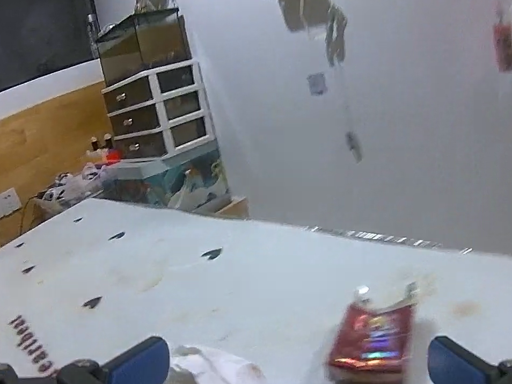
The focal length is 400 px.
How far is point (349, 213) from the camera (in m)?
1.17
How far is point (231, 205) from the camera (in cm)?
144.7
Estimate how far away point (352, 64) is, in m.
0.93
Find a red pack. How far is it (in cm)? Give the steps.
Pixel: (374, 344)
Edges: (337, 330), (411, 339)
Span in pixels = sqrt((411 - 337)**2 + (339 - 330)**2) = 75 px
Real span ~ 5.5 cm
Depth = focal length * real span / span in pixels = 400 * 5.5 / 75 = 29.3 cm
